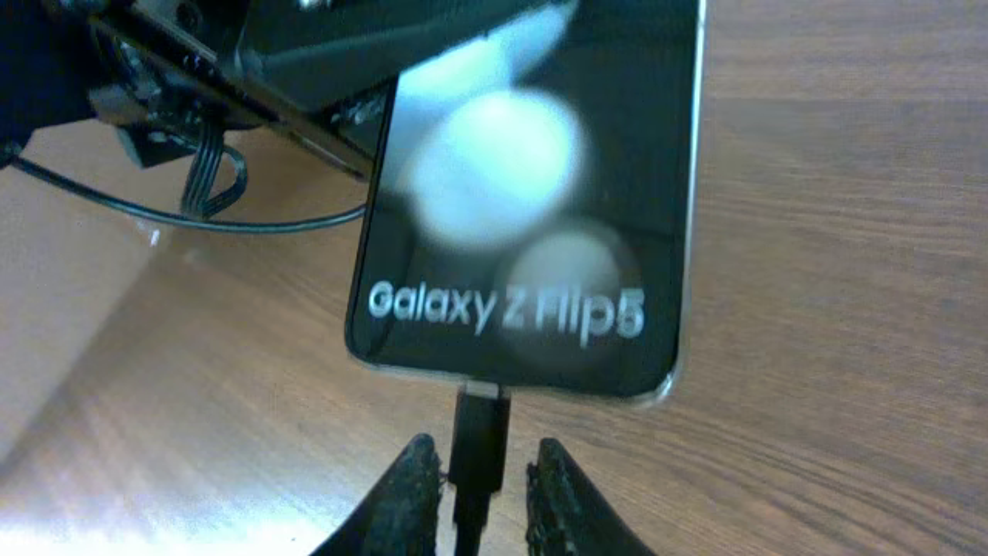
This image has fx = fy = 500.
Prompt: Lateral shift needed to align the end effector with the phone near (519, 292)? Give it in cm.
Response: right by 0.6

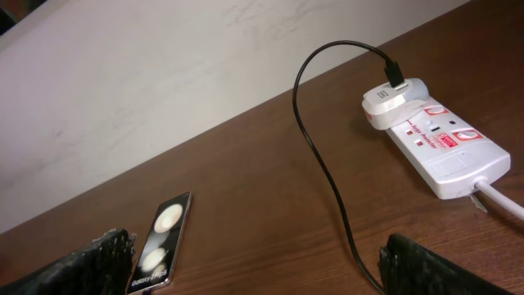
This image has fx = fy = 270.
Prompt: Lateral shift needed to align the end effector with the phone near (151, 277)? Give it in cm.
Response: left by 14.4

